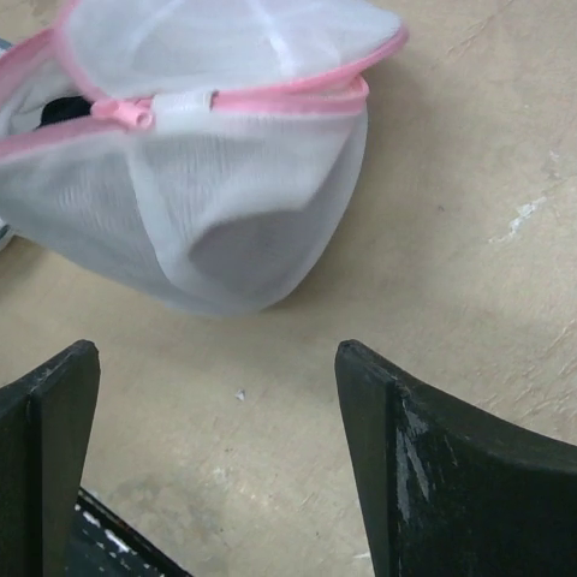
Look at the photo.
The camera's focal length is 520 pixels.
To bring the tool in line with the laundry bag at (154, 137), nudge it left.
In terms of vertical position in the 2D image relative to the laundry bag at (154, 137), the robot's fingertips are further down.
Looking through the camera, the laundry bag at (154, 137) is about 184 mm away.
